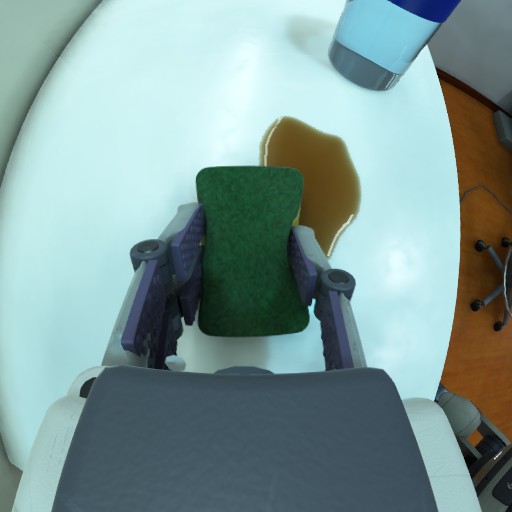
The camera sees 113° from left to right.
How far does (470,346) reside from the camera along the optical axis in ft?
3.291

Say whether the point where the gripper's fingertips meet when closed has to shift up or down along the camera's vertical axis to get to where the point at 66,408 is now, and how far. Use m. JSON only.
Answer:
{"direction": "down", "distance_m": 0.029}

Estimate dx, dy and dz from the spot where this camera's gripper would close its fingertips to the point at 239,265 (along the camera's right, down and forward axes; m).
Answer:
(-0.004, 0.006, 0.005)

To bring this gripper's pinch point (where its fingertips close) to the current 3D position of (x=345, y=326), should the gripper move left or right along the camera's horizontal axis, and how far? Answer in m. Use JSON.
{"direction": "right", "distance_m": 0.034}

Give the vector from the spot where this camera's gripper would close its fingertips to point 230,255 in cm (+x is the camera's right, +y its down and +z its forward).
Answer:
(-0.9, 0.0, 0.5)

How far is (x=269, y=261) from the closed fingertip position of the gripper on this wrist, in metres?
0.014

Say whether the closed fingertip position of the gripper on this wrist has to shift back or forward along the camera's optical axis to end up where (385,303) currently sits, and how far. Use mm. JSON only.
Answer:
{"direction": "forward", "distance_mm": 45}

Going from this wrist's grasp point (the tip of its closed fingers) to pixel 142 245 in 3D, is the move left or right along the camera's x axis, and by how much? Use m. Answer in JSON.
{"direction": "left", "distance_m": 0.038}

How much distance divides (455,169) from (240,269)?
22.9 centimetres

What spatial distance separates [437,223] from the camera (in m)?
0.185

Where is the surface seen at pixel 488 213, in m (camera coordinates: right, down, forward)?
(1.357, -0.248, 1.065)

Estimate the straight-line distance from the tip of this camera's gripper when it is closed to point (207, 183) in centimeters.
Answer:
4.7

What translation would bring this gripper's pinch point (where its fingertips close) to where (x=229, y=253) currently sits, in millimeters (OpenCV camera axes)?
(-9, -1, 5)

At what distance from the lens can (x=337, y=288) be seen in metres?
0.094

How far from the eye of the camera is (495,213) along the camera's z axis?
1.069 metres

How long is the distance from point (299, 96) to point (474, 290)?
4.727 feet

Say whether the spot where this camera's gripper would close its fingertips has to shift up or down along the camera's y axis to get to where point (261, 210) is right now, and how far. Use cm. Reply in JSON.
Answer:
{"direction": "up", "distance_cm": 2.5}

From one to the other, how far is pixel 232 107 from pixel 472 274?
1.457 metres

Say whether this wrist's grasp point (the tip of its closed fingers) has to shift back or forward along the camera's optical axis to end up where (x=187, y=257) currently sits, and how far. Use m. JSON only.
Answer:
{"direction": "back", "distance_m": 0.028}

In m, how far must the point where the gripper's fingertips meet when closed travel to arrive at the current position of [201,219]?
0.031
